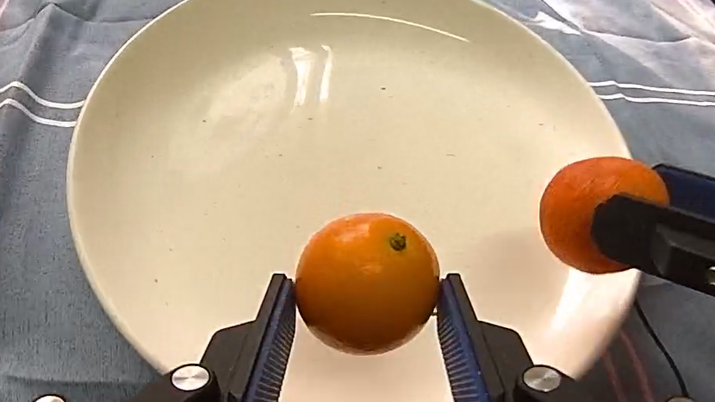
Looking at the picture, what's the actual width of the large orange at [367, 272]? Answer: 3.4 centimeters.
